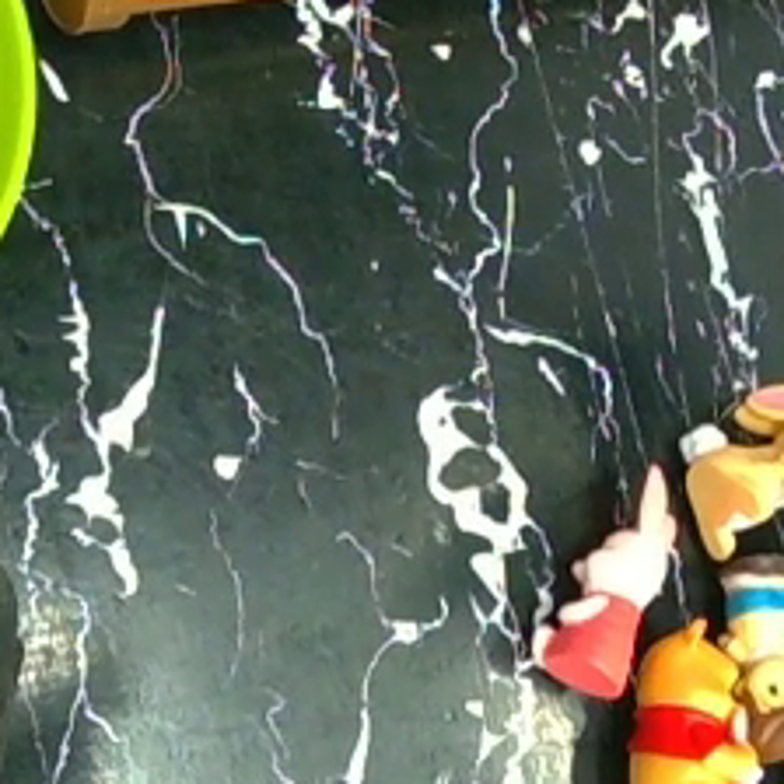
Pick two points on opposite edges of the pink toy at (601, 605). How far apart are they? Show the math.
Physical size: about 5.8 cm
Edges: (571, 688), (651, 468)
Apparent size = sqrt((651 - 571)^2 + (688 - 468)^2) = 234 px
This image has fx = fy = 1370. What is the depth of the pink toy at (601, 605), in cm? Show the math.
Depth = focal length * physical size / apparent size = 1370 * 5.8 / 234 = 34.0 cm
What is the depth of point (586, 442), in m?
0.355
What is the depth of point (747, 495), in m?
0.348
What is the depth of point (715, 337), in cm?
38.0
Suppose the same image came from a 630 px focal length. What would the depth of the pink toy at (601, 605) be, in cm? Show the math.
Depth = focal length * physical size / apparent size = 630 * 5.8 / 234 = 15.6 cm
